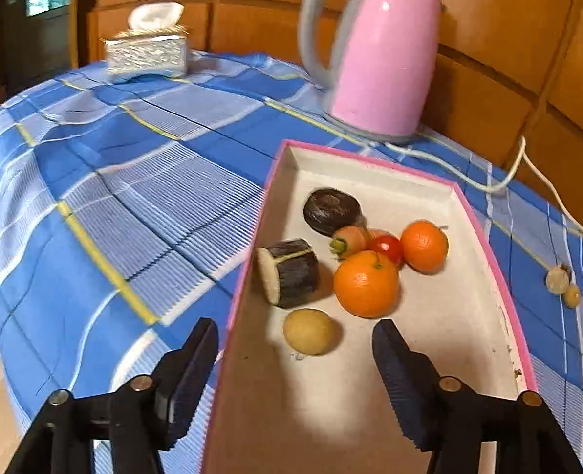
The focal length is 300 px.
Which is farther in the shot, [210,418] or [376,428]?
[376,428]

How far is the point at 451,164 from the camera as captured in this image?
1.288 ft

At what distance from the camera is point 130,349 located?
0.15m

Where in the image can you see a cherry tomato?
[387,248]

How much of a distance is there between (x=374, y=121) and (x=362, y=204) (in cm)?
15.6

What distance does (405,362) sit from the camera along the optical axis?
0.271ft

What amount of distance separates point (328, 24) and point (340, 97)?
0.897 feet

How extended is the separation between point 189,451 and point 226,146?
293mm

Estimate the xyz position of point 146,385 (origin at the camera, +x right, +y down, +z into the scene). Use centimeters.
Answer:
(-4.1, 4.2, 7.0)

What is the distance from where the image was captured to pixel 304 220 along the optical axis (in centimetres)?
24.4

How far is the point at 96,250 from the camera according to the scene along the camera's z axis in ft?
0.61

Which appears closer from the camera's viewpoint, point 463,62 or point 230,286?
point 230,286

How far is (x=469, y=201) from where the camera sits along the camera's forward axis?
0.32 metres

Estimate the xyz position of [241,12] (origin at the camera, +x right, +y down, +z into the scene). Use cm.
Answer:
(-12.3, -54.7, 57.8)

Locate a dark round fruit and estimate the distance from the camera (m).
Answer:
(332, 212), 0.223 m

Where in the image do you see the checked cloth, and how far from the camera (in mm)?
(125, 206), 227 mm

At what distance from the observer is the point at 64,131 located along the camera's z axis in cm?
30.1

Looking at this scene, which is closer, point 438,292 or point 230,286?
point 230,286

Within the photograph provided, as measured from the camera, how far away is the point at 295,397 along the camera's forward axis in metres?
0.14

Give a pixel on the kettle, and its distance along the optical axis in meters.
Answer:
[380,54], 0.307 meters

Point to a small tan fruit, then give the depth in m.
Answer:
(307,331), 0.150 m

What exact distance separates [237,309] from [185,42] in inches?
21.59

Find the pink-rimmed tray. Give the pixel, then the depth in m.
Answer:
[467, 278], 0.226 m
